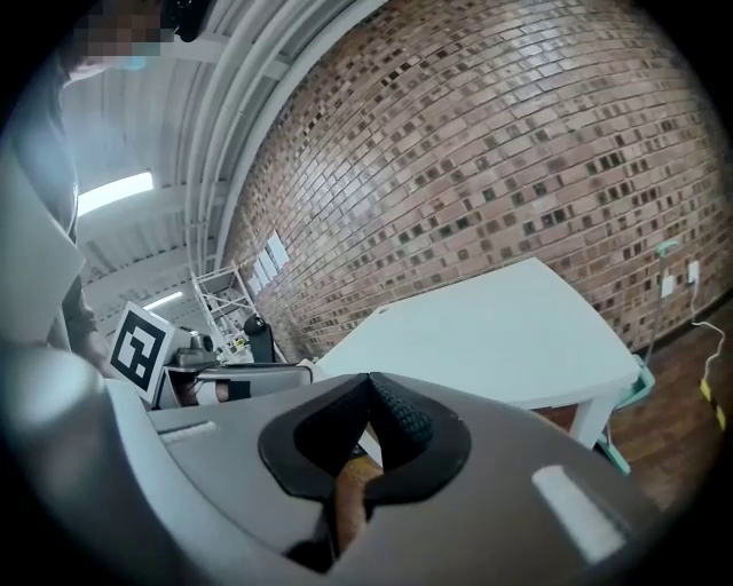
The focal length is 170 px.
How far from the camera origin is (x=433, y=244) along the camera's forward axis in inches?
28.21

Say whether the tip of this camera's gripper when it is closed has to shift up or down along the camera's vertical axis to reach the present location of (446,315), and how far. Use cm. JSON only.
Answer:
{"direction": "down", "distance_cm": 2.8}

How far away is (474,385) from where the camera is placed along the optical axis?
229 millimetres

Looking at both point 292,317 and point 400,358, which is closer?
point 400,358

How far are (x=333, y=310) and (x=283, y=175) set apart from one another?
1069 mm

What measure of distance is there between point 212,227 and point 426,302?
3636 millimetres

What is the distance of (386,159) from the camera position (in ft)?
2.220

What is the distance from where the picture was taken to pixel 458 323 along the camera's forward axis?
426 millimetres

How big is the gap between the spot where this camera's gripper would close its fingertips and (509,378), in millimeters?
250

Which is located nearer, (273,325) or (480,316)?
(480,316)

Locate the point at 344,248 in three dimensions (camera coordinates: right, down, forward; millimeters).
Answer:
(-143, -236, 988)

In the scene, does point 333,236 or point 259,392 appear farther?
point 333,236

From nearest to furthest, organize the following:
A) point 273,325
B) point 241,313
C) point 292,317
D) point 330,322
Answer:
point 330,322 → point 292,317 → point 273,325 → point 241,313

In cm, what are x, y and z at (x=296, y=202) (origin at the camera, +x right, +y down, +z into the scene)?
(-50.3, -60.6, 107.2)

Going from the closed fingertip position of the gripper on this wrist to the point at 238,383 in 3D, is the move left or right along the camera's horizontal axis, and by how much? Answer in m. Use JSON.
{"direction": "left", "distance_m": 0.102}

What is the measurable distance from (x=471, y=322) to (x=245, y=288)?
2.679 m

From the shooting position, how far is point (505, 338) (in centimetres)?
27.8

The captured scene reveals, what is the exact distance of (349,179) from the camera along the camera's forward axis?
0.807 m

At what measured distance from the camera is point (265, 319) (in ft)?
7.108

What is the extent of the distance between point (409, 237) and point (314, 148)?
0.799 meters

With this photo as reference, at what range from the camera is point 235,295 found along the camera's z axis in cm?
247.1

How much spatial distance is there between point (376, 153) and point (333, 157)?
26.9 centimetres

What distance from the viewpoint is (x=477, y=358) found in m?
0.278

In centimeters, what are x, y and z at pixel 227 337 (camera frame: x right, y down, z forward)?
(-201.8, 68.4, 201.9)

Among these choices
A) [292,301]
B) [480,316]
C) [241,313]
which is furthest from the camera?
[241,313]

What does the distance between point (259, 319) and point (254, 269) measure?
0.768 metres

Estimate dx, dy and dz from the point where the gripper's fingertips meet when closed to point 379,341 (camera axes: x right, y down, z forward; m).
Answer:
(0.044, 0.124, 0.461)
